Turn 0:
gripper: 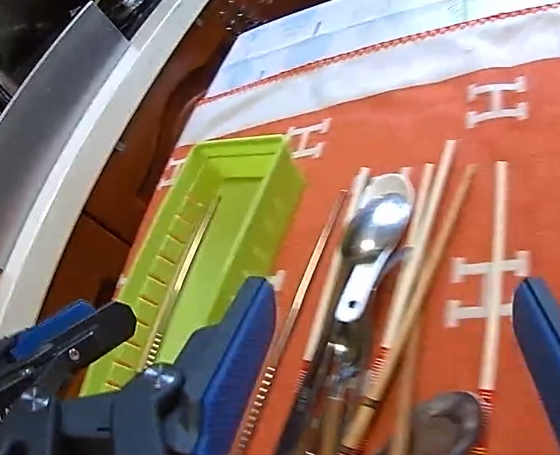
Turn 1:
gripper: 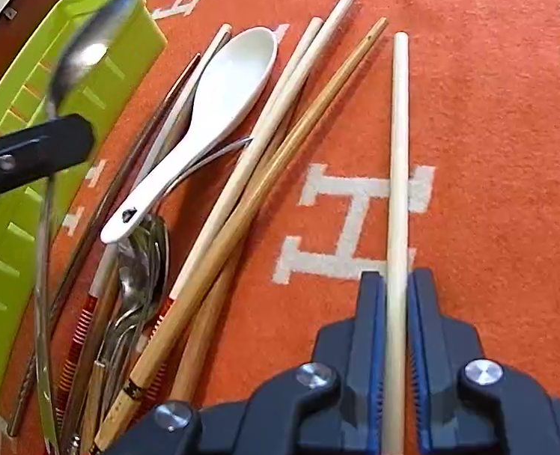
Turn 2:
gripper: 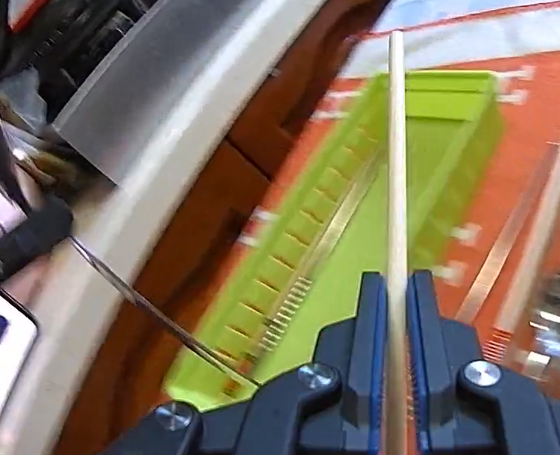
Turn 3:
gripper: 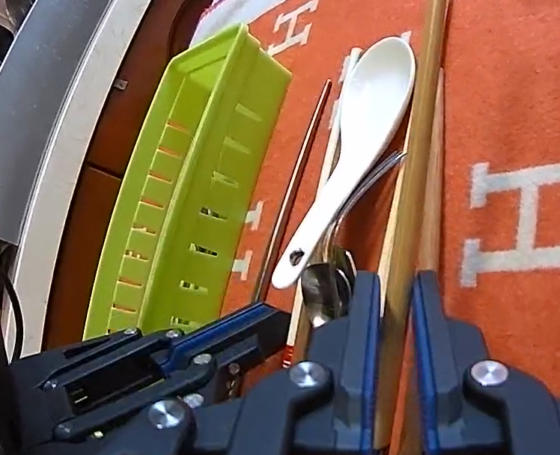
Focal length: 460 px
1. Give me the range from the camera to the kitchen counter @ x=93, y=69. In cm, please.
43.7 cm
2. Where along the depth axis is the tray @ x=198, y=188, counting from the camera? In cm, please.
24.3 cm
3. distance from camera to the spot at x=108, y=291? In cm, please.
32.7 cm
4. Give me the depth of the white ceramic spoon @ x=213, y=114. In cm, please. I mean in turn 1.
18.9 cm
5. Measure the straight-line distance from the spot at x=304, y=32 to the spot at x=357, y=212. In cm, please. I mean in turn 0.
31.3 cm
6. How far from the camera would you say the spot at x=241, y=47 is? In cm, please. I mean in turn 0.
61.1 cm
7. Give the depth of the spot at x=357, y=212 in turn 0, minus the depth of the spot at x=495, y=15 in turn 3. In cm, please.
15.8 cm
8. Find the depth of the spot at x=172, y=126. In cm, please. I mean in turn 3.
34.2 cm
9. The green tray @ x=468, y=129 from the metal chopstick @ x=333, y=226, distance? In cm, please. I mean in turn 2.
13.1 cm
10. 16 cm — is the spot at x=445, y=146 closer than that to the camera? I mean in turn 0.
nope
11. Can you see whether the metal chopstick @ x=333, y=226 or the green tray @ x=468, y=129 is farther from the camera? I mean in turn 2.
the metal chopstick
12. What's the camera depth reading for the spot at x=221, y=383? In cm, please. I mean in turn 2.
33.0 cm
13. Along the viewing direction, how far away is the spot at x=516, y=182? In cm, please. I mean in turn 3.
13.8 cm
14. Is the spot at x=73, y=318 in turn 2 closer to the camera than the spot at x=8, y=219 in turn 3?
yep
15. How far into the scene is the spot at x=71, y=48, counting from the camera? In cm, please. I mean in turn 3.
47.1 cm
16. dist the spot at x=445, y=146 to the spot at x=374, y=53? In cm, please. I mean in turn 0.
15.5 cm
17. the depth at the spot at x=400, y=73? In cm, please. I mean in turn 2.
15.5 cm
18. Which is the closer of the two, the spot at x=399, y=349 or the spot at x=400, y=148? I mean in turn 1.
the spot at x=399, y=349
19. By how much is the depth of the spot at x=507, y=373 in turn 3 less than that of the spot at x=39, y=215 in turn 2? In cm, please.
9.8 cm
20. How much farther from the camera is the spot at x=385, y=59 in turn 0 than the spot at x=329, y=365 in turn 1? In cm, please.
31.3 cm
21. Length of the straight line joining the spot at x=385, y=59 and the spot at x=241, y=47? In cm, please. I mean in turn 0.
27.7 cm
